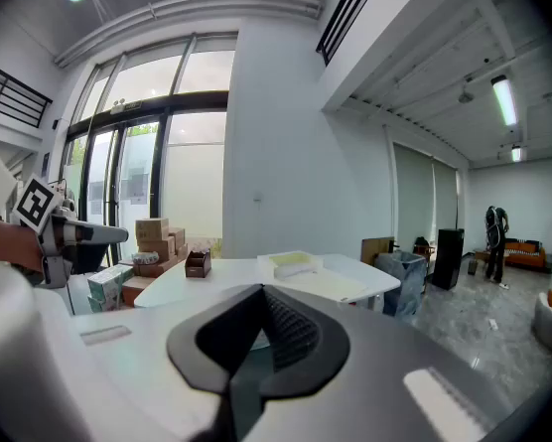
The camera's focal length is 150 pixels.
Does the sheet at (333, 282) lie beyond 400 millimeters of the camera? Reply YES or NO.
YES
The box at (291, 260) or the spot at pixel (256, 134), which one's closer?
the box at (291, 260)
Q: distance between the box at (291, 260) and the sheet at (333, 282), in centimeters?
34.9 centimeters
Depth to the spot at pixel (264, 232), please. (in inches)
63.0 inches
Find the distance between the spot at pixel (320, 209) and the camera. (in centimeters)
170.0 centimeters
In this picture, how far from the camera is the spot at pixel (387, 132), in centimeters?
182.7 centimeters
